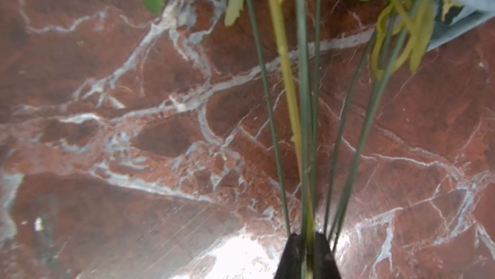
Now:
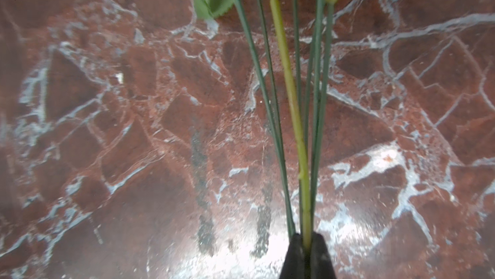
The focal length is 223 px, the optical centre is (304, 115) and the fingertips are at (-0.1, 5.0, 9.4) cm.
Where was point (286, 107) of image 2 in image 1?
[66, 221]
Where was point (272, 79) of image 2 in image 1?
[31, 188]
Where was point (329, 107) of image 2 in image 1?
[137, 205]
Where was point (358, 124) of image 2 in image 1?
[186, 218]
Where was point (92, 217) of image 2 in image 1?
out of view
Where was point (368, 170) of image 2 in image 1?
[218, 276]
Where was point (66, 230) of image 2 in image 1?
out of view
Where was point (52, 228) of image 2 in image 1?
out of view
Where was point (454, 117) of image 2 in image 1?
[315, 178]
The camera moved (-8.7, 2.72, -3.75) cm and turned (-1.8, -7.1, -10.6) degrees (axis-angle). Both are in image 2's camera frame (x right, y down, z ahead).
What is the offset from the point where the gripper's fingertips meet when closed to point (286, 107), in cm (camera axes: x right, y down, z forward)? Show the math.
In image 1: (66, 221)
Lens distortion: small
Corrected for the turn = (66, 221) rotated by (1.8, 7.1, 10.6) degrees = (108, 164)
Shift in x = 108 - 286 = -178 px
Pixels from centre = 108 - 304 = -196 px
Depth = (focal length × move right - pixels from centre × move ahead) / shift = (223 × (-8.7) - (-196) × (-3.75)) / (-178) = (-1940.1 - 735) / (-178) = -2675.1 / (-178) = 15.0 cm
Right of the camera = (x - centre x) × depth / focal length = (286 - 304) × 15.0 / 223 = -1.2 cm
Down from the camera = (y - centre y) × depth / focal length = (107 - 115) × 15.0 / 223 = -0.5 cm
From the fingertips = (right, down, depth) - fingertips = (-1.2, -0.5, 15.0) - (-0.1, 5.0, 9.4) = (-1.1, -5.5, 5.6) cm
Between the fingers? no
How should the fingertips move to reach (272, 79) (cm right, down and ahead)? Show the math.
In image 1: (31, 188)
Lens distortion: small
Corrected for the turn = (31, 188) rotated by (1.8, 7.1, 10.6) degrees = (86, 129)
Shift in x = 86 - 272 = -186 px
Pixels from centre = 86 - 304 = -218 px
Depth = (focal length × move right - pixels from centre × move ahead) / shift = (223 × (-8.7) - (-218) × (-3.75)) / (-186) = (-1940.1 - 817.5) / (-186) = -2757.6 / (-186) = 14.8 cm
Right of the camera ≈ -2.2 cm
Down from the camera ≈ -2.2 cm
From the fingertips = (right, down, depth) - fingertips = (-2.2, -2.2, 14.8) - (-0.1, 5.0, 9.4) = (-2.1, -7.2, 5.4) cm
Between the fingers? no
